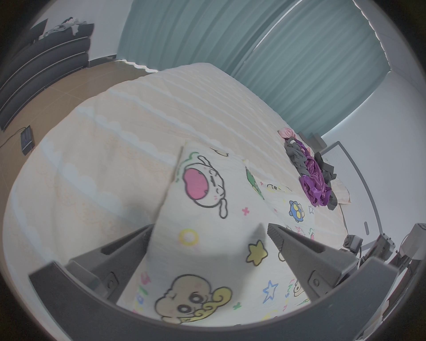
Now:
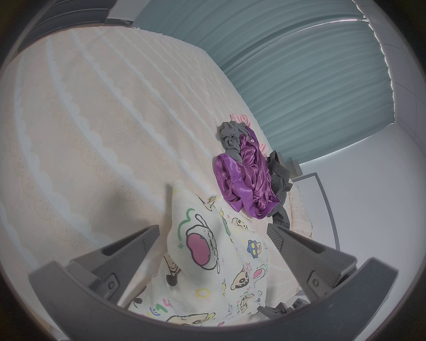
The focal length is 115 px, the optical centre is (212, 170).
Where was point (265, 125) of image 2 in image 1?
[282, 112]
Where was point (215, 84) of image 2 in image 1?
[253, 104]
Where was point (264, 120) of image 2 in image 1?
[280, 108]
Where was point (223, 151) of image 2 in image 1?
[299, 171]
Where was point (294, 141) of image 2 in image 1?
[311, 117]
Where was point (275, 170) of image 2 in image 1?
[324, 168]
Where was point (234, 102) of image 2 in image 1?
[266, 111]
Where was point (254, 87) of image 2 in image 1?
[262, 80]
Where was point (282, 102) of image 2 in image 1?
[291, 86]
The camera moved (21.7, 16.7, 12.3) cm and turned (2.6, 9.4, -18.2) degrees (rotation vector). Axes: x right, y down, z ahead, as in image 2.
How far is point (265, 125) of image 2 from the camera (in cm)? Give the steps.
Same point in image 1: (282, 112)
Lens distortion: too large to triangulate
Estimated depth ≈ 142.5 cm
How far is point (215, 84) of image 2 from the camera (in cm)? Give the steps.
Same point in image 1: (253, 104)
Lens distortion: too large to triangulate
Estimated depth ≈ 50.3 cm
